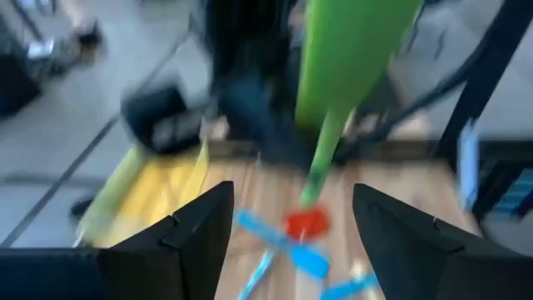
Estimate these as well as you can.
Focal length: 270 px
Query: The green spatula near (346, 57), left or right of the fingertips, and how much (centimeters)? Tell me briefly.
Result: Something like 1.5 cm right.
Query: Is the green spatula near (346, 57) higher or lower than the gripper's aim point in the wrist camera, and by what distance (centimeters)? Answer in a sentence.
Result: Offset is 5.4 cm up.
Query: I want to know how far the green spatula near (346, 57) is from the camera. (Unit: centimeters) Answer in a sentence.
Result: The depth is 8.7 cm.
